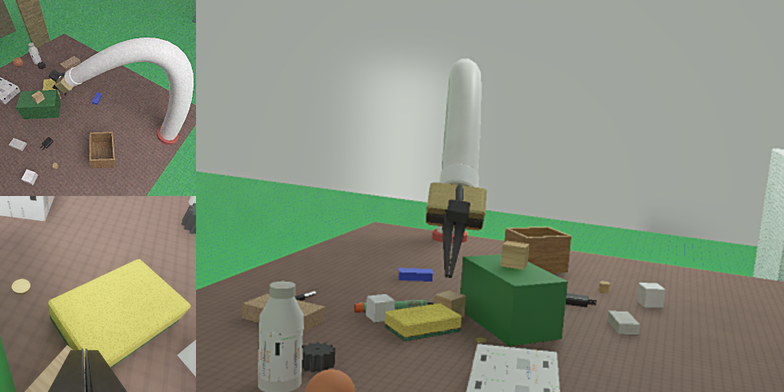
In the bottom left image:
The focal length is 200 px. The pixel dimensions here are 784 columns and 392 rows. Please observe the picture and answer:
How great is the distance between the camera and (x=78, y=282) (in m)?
0.21

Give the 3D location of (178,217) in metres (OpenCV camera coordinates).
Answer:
(0.119, -0.113, 0.313)

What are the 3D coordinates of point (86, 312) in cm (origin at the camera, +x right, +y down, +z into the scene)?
(-0.9, 1.5, 16.0)

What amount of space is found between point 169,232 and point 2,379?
10.47 inches

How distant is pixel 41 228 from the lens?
0.26 m

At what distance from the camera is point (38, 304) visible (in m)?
0.19

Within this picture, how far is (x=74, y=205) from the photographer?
0.30 m

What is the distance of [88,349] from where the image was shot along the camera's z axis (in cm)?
14.3

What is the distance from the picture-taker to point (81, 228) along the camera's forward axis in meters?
0.27

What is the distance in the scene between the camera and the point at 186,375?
169 mm

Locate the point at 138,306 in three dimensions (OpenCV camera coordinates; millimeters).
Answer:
(33, 10, 171)

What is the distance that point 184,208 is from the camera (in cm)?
33.1

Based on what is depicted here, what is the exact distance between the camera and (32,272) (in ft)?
0.70
